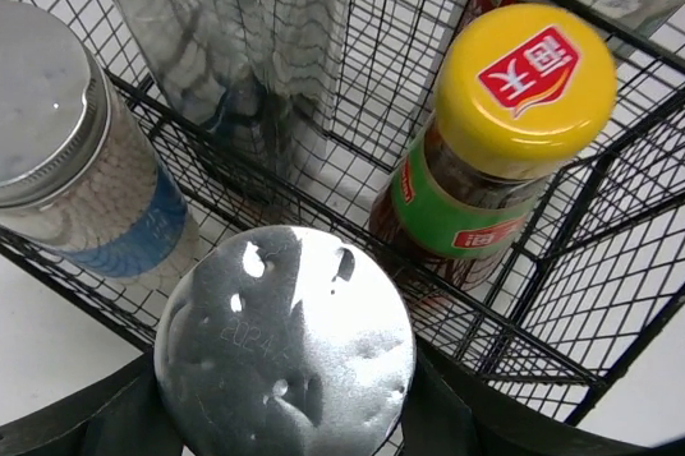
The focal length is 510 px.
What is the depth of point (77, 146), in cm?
13.3
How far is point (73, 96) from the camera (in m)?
0.131
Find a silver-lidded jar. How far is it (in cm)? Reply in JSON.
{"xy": [19, 132], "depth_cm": 12.9}
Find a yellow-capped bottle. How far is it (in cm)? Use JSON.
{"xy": [524, 87], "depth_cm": 9.2}
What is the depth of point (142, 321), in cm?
30.1
